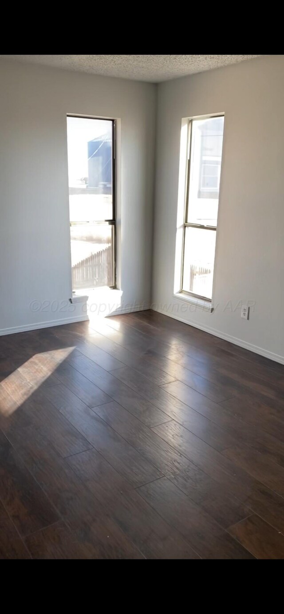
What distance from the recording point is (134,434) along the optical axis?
2.62 meters

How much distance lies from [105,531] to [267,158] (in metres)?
2.93

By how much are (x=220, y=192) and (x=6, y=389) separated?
249 centimetres

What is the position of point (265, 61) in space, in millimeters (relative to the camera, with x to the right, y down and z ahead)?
(941, -1868, 3381)

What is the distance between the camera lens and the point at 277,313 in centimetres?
365

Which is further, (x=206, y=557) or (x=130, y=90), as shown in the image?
(x=130, y=90)

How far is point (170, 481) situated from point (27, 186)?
292 centimetres

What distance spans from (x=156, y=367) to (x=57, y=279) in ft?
4.86

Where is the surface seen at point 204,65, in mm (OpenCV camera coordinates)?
(523, -2026, 3727)

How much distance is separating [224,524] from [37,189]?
3240 millimetres

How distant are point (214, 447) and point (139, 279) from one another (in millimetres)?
2803

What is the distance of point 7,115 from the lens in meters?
3.79

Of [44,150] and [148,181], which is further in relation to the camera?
[148,181]

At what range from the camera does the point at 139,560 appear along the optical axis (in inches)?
67.9

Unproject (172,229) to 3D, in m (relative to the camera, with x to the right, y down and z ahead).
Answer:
(0.32, -0.81, 4.66)

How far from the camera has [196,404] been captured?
2973mm

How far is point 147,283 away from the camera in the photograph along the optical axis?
5.12 m

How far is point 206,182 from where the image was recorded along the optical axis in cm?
428

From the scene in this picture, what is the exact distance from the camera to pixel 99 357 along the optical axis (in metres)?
3.74

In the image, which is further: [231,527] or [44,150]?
[44,150]

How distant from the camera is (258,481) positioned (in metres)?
2.23

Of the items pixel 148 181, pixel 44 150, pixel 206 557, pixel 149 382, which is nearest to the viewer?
pixel 206 557

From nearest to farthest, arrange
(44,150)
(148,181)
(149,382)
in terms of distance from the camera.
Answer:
(149,382)
(44,150)
(148,181)
